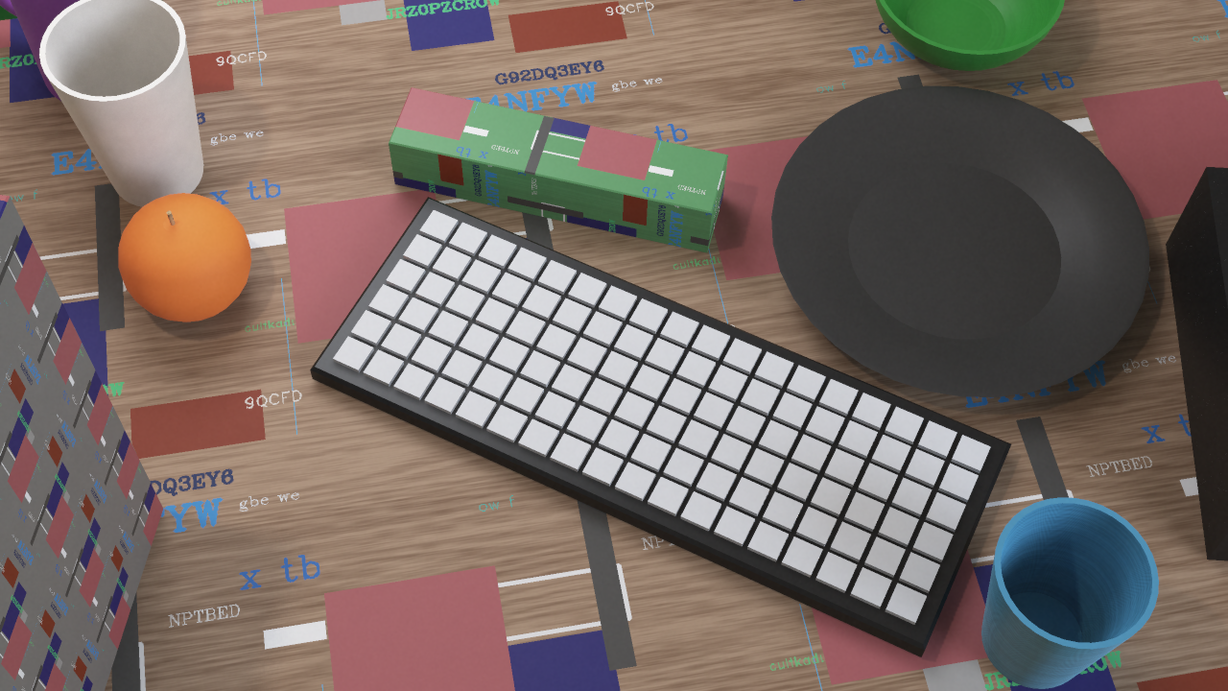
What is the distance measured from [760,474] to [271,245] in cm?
31.5

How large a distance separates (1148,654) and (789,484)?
0.200 meters

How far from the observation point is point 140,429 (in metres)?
0.916

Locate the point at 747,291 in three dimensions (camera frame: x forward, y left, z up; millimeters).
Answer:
(968, -76, 31)

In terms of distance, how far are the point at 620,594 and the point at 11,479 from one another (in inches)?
12.44

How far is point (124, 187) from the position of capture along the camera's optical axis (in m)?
0.974

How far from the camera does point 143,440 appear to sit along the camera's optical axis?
0.912m

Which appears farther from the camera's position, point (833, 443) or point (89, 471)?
point (833, 443)

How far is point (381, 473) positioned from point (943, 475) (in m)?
0.298

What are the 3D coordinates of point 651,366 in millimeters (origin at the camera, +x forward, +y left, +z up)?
(925, -21, -11)

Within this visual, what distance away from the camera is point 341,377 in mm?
918

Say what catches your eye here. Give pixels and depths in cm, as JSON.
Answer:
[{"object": "cup", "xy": [1065, 590], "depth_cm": 86.1}]

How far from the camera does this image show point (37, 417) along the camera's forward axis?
0.709 metres

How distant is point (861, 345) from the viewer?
0.931 meters

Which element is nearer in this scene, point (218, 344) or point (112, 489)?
point (112, 489)

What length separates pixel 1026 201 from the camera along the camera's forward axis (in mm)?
999

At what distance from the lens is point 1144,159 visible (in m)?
1.021

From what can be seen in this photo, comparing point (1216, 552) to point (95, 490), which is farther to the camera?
point (1216, 552)
